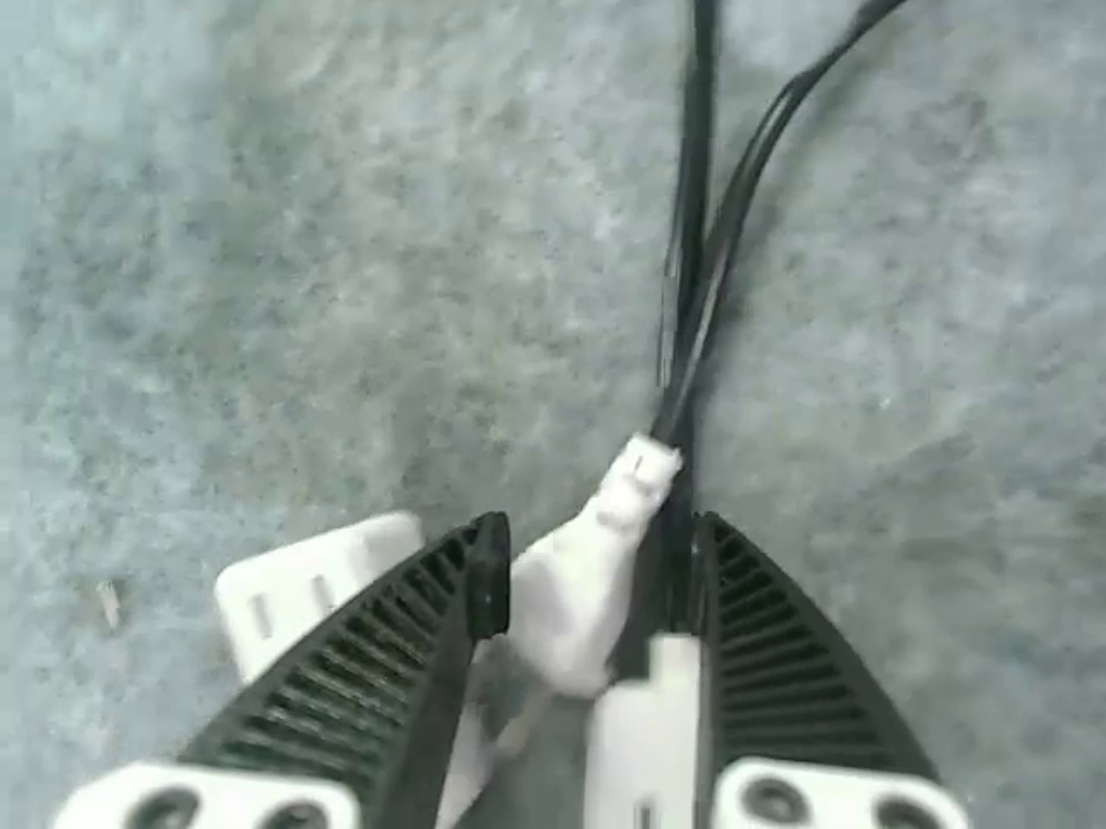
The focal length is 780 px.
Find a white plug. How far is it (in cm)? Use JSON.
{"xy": [574, 577], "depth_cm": 11.8}
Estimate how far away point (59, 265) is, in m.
0.16
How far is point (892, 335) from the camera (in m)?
0.12
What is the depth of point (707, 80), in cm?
12.8
